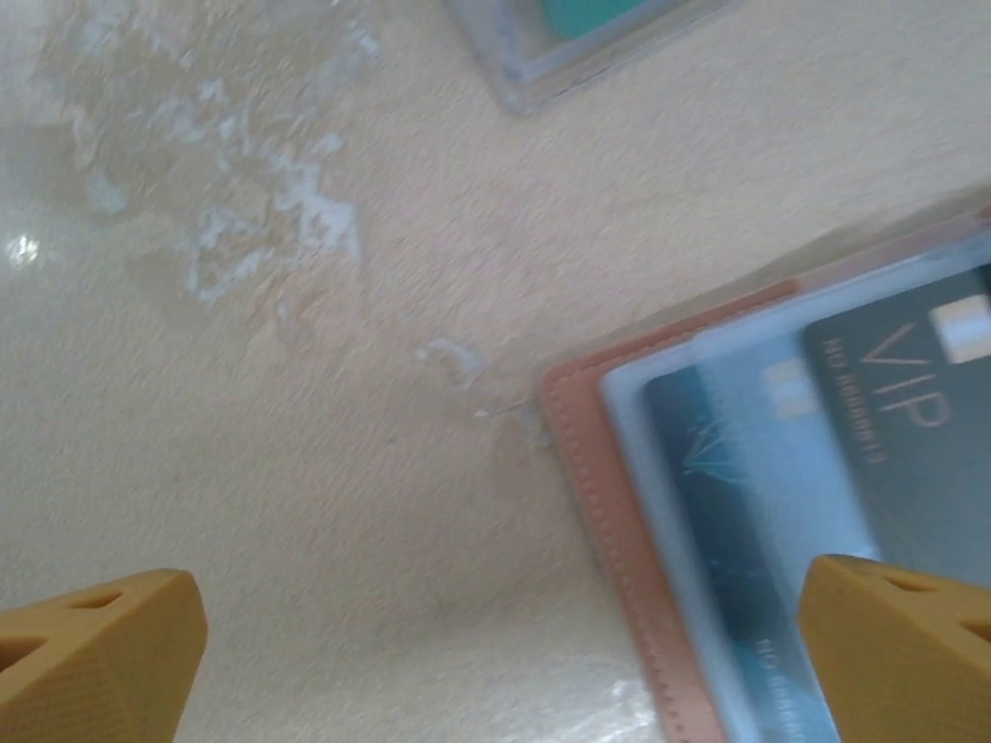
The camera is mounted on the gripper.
In the camera's picture, would you move the gripper up or down to point at the dark VIP credit card at (900, 364)? Answer: up
which way to nudge the arm for the dark VIP credit card at (900, 364), left or right Answer: right
What's the z-distance of the dark VIP credit card at (900, 364) from the camera, in inches? Just the number. Answer: 4.7
